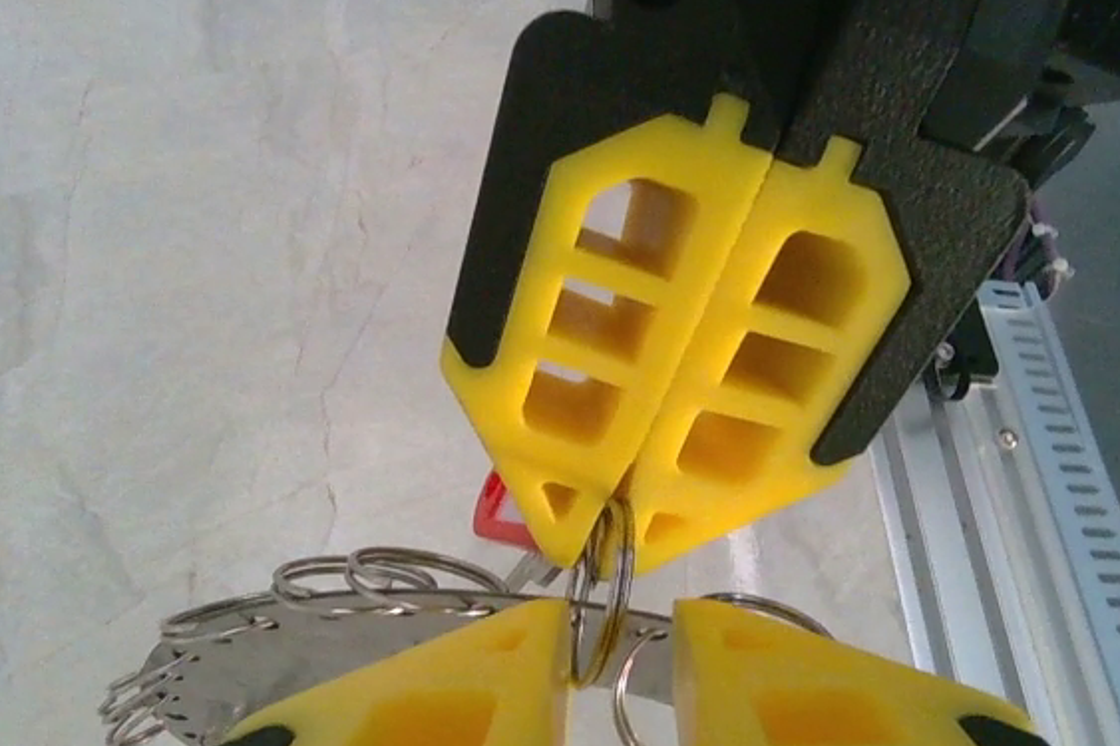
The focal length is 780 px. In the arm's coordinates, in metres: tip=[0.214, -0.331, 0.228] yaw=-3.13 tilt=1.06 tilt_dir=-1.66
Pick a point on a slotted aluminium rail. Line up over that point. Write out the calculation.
Slotted aluminium rail: pixel (1027, 438)
Where the gripper would land: (608, 656)
Offset right in the picture ≈ 0.249 m
Offset up in the picture ≈ 0.155 m
Picture right, in the arm's axes = (cos(yaw), sin(yaw)) = (cos(-3.13), sin(-3.13)) = (-1.000, -0.012)
Picture up, in the arm's axes = (-sin(yaw), cos(yaw)) = (0.012, -1.000)
Move = offset right × picture right + offset up × picture up = 0.249 × (-1.000, -0.012) + 0.155 × (0.012, -1.000) = (-0.247, -0.158) m
New position = tip + move = (0.214, -0.331) + (-0.247, -0.158) = (-0.033, -0.489) m
Distance to move = √((-0.247)² + (-0.158)²) = 0.293 m
Lined up to begin with (within 0.02 m)? 0.293 ≥ 0.02, so no
